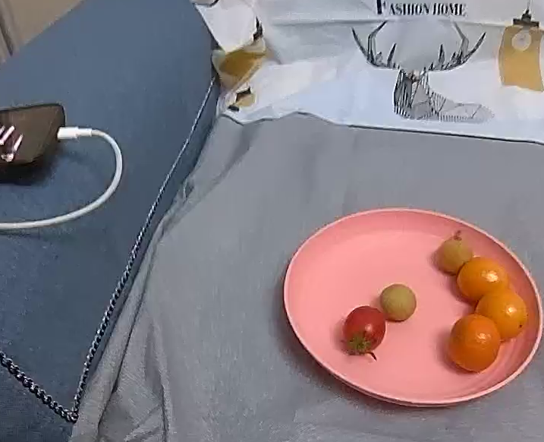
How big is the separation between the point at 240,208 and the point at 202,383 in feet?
0.63

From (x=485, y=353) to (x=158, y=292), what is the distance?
246 millimetres

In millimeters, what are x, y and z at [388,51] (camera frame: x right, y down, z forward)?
(155, -230, 723)

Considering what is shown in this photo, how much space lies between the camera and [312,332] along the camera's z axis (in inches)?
15.59

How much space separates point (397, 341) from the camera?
39.2 centimetres

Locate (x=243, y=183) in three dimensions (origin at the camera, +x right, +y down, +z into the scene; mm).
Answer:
(-28, -37, 548)

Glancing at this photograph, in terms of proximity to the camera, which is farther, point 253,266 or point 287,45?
point 287,45

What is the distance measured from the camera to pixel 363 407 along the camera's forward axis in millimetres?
352

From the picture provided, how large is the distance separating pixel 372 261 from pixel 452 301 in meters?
0.07

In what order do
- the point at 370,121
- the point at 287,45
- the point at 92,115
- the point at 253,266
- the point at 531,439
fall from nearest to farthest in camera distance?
1. the point at 531,439
2. the point at 92,115
3. the point at 253,266
4. the point at 370,121
5. the point at 287,45

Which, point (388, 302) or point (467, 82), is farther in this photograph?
point (467, 82)

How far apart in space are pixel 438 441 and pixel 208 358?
0.17 m

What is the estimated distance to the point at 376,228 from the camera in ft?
1.57

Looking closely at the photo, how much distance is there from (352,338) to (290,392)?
5.6 centimetres

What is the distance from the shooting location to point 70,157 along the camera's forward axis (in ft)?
1.20

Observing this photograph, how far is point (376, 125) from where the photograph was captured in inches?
25.11

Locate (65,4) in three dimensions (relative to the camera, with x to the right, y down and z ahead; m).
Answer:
(-0.387, -0.434, 0.993)

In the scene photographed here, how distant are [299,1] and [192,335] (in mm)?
498

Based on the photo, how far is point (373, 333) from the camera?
37.9cm

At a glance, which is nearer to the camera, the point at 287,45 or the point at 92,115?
the point at 92,115

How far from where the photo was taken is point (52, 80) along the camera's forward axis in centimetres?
44.9

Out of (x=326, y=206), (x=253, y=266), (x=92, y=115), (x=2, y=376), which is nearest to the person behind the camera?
(x=2, y=376)

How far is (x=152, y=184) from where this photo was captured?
0.48m
